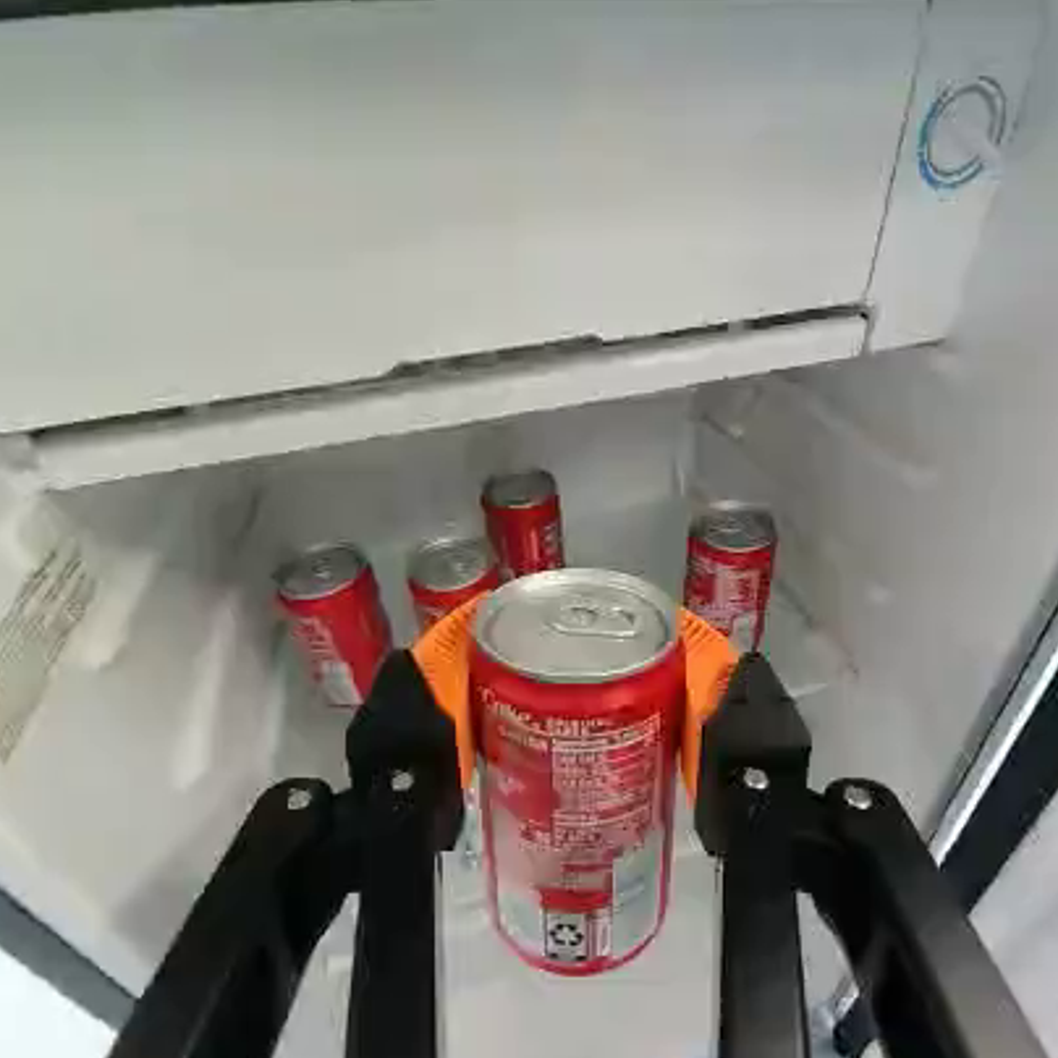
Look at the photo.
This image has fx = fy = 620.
End to end, the red can seen at (x=574, y=663) spans about 4 inches.
The red can seen at (x=574, y=663) is roughly 2 inches across.
As the crow flies, the red can seen at (x=574, y=663) to the fridge seen at (x=197, y=221) is 7 inches.
Weighing the red can seen at (x=574, y=663) against the fridge for camera distance, the nearer is the red can.
